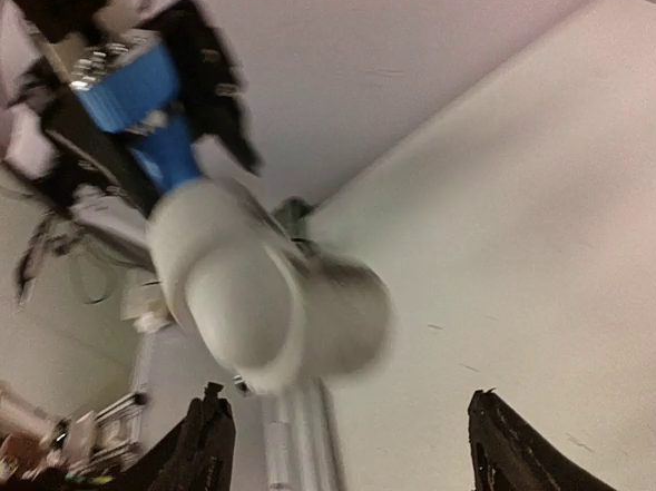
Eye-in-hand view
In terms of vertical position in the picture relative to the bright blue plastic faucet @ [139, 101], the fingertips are further down.
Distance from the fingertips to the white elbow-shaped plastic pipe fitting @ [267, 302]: 4.2 cm.
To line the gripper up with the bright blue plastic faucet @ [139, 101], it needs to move 7.8 cm to the left.
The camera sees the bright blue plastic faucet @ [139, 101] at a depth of 12.1 cm.
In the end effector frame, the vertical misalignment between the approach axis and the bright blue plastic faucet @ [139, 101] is 7.4 cm up.
